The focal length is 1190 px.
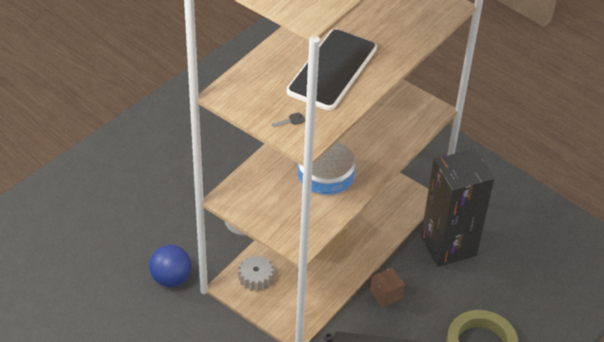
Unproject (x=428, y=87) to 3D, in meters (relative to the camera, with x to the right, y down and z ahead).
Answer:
(0.377, -0.250, 3.542)

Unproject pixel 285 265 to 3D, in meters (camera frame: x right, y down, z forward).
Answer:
(-0.026, 0.152, 1.918)

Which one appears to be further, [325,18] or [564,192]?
[564,192]

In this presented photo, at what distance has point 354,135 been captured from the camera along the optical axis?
71.76 inches

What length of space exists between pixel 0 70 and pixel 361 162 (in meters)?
2.026

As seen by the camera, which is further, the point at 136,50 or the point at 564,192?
the point at 136,50

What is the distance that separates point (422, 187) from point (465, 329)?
0.294 m

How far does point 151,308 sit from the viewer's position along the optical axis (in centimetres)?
186.1

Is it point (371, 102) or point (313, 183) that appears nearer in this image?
point (371, 102)

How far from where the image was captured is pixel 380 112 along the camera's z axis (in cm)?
185.7

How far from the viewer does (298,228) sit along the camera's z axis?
169.7 cm

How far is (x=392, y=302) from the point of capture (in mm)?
1881

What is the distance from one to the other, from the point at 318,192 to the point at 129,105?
1813 mm

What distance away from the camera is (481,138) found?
3.407 m

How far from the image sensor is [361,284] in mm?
1897

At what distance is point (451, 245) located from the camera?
1899mm

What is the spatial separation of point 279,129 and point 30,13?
7.763ft

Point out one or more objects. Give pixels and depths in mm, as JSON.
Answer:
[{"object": "can", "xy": [332, 171], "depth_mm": 1725}, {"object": "ball", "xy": [170, 266], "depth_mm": 1843}]
